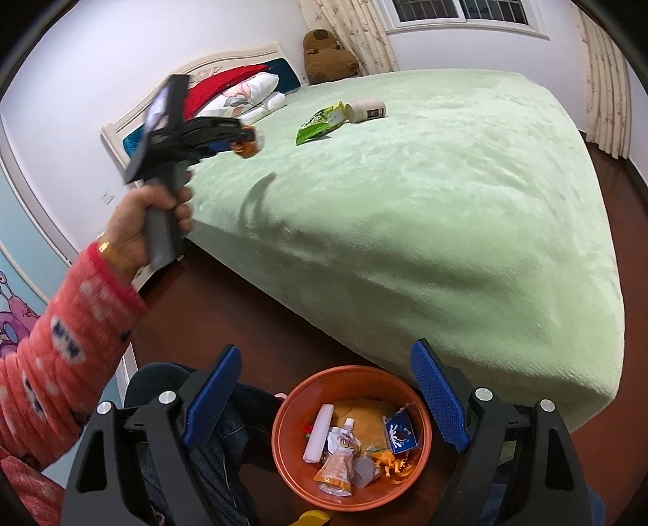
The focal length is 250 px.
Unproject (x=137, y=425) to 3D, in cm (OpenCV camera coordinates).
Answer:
(-6.4, 4.9, 5.5)

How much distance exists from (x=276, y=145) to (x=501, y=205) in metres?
0.510

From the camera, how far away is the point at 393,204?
20.9 centimetres

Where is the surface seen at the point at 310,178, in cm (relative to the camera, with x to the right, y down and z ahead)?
(-2.1, -13.3, 30.2)

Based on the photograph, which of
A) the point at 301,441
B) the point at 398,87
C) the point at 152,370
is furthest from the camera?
the point at 398,87

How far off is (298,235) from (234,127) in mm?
150

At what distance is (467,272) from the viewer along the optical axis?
0.165m

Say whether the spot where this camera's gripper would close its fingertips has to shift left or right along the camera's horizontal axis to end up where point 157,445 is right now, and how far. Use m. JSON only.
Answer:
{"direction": "left", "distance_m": 0.049}

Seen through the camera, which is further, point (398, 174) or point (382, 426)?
point (382, 426)

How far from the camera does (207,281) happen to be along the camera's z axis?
1.234m

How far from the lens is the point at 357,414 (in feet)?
1.456

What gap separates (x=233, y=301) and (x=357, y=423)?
32.03 inches

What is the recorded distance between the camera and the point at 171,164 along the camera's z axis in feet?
0.656

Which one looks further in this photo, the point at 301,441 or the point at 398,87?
the point at 398,87

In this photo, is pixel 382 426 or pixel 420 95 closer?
pixel 382 426

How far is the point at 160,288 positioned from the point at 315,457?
1.534 meters

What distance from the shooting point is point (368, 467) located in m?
0.361

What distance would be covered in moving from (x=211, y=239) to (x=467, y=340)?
0.579 m

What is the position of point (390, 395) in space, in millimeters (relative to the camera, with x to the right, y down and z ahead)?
(120, 213, 421)

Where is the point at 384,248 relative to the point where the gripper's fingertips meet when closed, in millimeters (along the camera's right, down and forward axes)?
(47, -64, 75)

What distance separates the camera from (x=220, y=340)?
94.3 cm

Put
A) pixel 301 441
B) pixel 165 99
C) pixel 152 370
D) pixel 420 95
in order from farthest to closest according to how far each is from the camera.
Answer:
pixel 420 95 → pixel 301 441 → pixel 152 370 → pixel 165 99

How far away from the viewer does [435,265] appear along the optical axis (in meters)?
0.179

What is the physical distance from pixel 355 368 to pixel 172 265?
1630 millimetres

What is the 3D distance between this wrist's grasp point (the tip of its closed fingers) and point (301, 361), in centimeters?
67.4

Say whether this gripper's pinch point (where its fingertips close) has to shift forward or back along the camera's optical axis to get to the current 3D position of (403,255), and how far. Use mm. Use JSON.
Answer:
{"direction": "forward", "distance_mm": 65}

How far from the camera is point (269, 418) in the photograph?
0.417m
